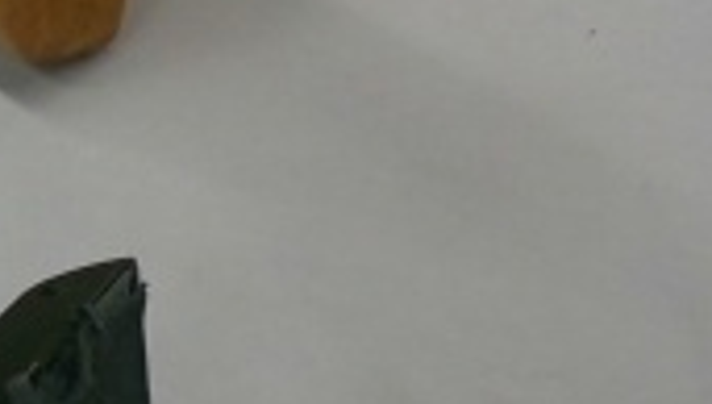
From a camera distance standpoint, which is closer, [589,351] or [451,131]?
[589,351]

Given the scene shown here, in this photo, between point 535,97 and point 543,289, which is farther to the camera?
point 535,97

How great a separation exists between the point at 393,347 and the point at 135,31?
88mm

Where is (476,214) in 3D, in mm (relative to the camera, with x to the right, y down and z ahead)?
(21, 2, 157)

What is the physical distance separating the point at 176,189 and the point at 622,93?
8.6 cm

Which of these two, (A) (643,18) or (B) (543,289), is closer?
(B) (543,289)

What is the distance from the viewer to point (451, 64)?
7.07 inches

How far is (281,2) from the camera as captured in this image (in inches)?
7.50

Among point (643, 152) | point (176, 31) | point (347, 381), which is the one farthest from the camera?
point (176, 31)

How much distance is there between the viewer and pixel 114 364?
87 millimetres

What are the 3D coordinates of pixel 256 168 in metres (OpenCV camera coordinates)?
(-0.018, -0.006, 0.164)

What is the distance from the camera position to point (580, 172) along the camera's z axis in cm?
16.2

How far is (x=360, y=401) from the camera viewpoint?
13.6cm

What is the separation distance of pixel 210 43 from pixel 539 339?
8.9 cm

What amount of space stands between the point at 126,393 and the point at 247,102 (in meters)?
0.09

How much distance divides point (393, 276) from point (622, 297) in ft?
0.12

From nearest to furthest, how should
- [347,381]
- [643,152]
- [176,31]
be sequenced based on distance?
[347,381]
[643,152]
[176,31]

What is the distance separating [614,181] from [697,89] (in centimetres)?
3.0

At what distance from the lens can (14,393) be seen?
0.07 metres

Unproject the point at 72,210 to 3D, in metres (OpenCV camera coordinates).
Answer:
(-0.049, 0.002, 0.159)

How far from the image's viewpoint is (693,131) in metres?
0.17

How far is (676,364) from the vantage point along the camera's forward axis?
13.9 cm

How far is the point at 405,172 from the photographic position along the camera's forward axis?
0.16 metres
